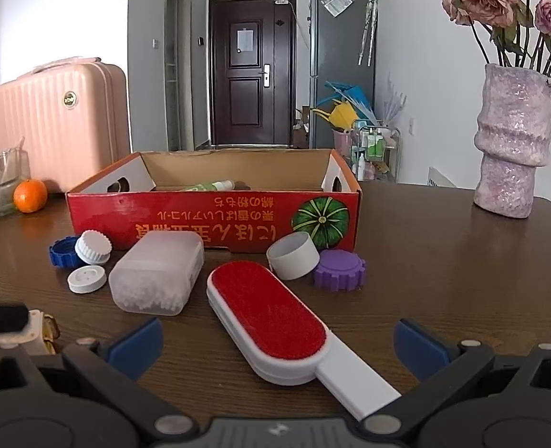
Distance of the brown worktop at (445, 298) from camera < 9.1 in? Return a boolean.
Answer: false
Of the lint brush at (266, 321) and the red cardboard box at (213, 221), which lies nearer to the camera?
Answer: the lint brush
Judge whether the frosted plastic case at (157, 274) lies more than 5.2 in away from the camera. Return a boolean.
Answer: true
